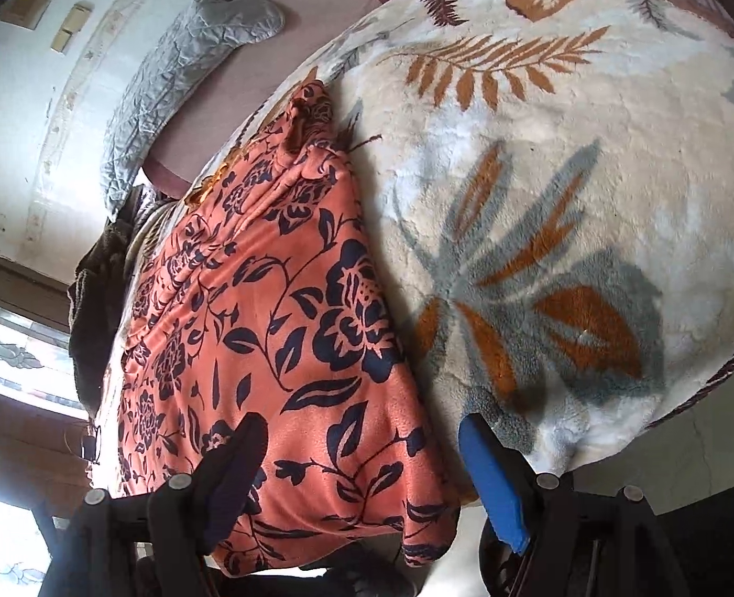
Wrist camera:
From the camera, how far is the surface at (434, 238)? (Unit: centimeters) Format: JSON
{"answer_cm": 14}
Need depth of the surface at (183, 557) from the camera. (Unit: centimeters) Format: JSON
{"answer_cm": 4}
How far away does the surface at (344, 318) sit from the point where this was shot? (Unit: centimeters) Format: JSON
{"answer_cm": 16}
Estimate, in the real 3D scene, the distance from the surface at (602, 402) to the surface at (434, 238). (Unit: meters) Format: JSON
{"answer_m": 0.10}
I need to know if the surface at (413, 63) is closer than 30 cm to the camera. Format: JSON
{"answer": true}
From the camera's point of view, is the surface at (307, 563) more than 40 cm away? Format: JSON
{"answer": false}
